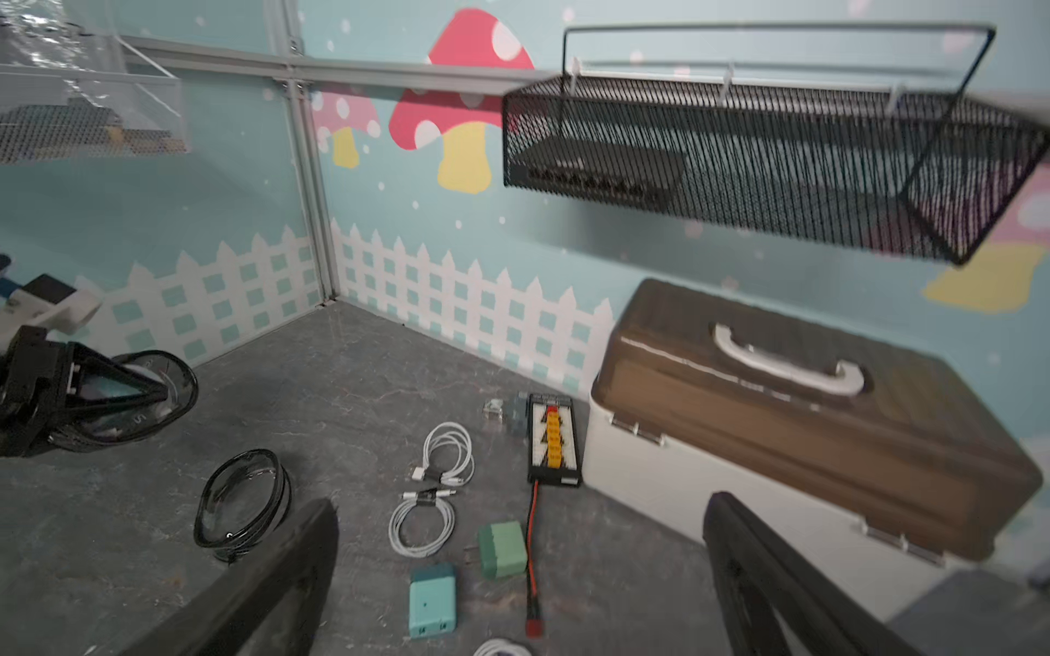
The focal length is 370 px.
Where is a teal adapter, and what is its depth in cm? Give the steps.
Position in the image: (432, 591)
Opposite edges: (409, 601), (455, 600)
Apparent size = sqrt((455 - 409)^2 + (601 - 600)^2) = 46 px
True size ≈ 4.1 cm
Distance = focal length * true size / apparent size = 370 * 4.1 / 46 = 33.0 cm
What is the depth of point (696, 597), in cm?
37.6
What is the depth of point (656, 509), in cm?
42.3
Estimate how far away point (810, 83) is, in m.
0.368
